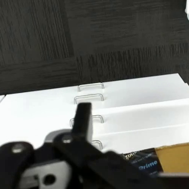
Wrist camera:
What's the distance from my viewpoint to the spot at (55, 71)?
About 1356 millimetres from the camera.
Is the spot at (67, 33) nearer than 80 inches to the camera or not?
yes
